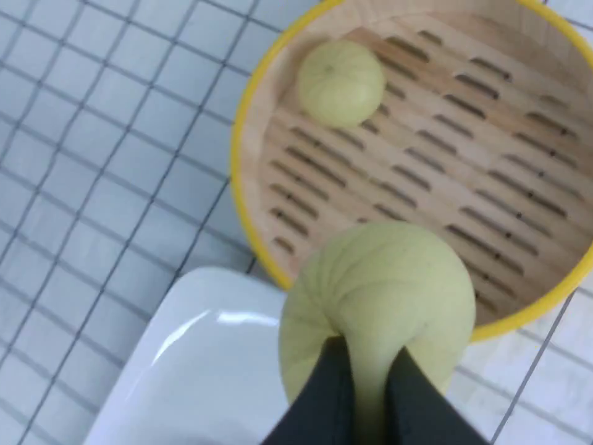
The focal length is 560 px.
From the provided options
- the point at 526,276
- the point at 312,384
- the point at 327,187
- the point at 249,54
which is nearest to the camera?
the point at 312,384

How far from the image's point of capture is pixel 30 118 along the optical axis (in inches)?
19.75

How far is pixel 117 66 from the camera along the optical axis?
18.73 inches

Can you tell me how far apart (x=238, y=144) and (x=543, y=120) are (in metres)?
0.176

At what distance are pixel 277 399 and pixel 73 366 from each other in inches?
6.94

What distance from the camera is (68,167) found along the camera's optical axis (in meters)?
0.478

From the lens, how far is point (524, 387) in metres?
0.327

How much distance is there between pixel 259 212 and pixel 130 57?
21.4 cm

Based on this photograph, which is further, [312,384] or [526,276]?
[526,276]

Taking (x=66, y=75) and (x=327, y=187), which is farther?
(x=66, y=75)

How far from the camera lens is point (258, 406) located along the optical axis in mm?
371

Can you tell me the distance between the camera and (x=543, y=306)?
0.275 meters

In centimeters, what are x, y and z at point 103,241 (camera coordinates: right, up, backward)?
(-15.0, -1.5, -45.3)

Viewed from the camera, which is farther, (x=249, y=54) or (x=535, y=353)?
(x=249, y=54)

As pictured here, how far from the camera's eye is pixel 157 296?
427 mm

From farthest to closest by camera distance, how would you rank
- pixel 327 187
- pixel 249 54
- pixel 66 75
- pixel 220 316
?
1. pixel 66 75
2. pixel 249 54
3. pixel 220 316
4. pixel 327 187

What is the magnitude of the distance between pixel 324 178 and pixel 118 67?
22.8 cm

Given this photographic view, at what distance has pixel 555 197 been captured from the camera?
0.295m

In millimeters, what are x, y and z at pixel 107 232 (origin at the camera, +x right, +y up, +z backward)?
(-148, -8, -453)

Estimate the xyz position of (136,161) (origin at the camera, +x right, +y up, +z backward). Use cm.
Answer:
(-12.5, 4.8, -45.3)

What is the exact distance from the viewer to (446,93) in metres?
0.329

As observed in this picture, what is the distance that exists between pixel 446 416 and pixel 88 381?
410mm

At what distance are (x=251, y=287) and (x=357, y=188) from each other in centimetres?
9.9
